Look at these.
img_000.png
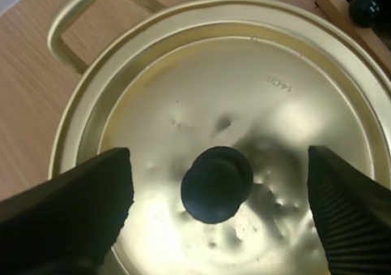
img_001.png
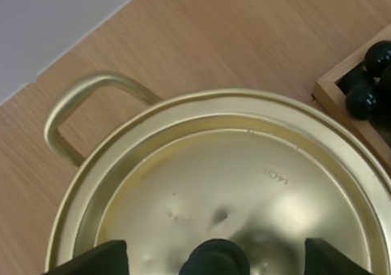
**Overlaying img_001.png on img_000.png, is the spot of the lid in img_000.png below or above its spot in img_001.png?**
above

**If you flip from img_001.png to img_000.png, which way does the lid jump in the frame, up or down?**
up

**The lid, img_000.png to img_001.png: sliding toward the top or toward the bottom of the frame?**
toward the bottom

